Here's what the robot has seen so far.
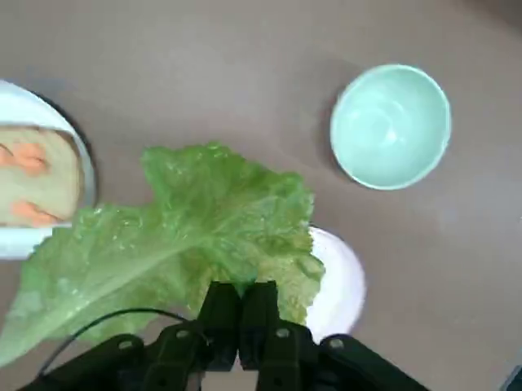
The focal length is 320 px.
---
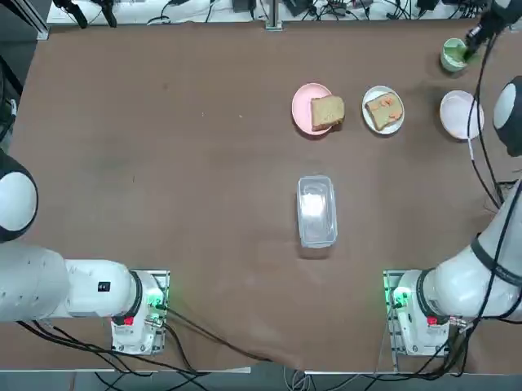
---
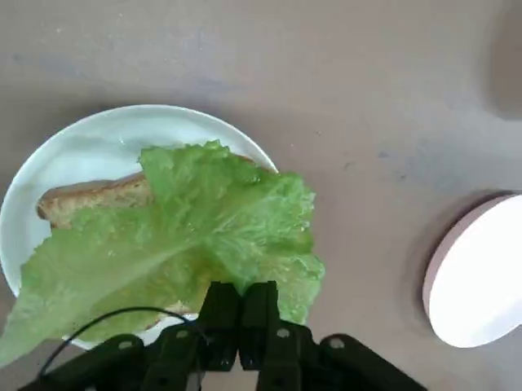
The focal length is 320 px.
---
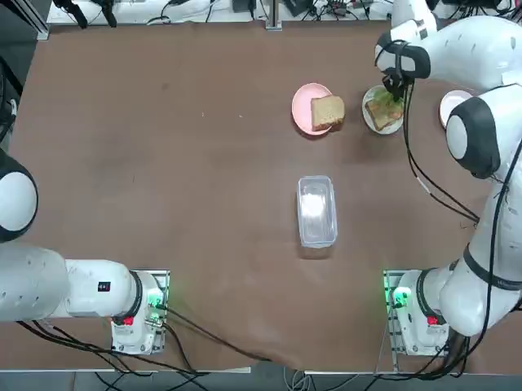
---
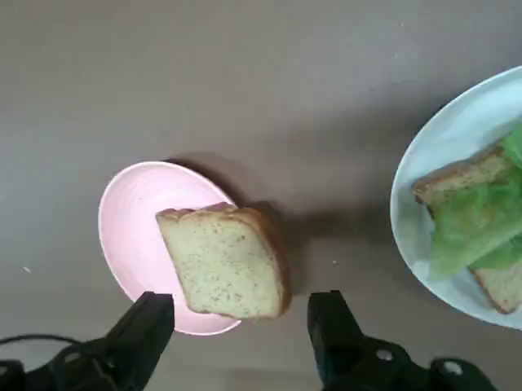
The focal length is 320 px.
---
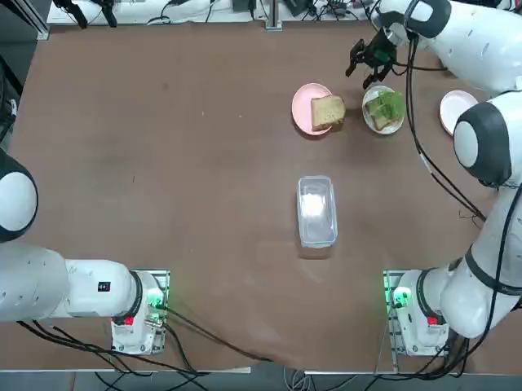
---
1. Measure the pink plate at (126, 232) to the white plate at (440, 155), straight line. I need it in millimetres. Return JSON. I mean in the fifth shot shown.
{"result_mm": 327}
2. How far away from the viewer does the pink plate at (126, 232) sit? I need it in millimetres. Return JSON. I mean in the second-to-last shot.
{"result_mm": 365}
